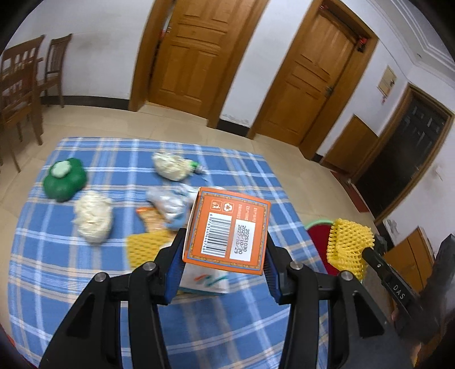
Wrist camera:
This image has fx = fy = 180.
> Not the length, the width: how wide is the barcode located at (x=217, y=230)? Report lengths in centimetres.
1.3 cm.
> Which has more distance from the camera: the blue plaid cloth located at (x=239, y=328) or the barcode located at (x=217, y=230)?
The blue plaid cloth.
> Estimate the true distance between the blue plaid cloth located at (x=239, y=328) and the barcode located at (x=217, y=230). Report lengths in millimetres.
179 mm.
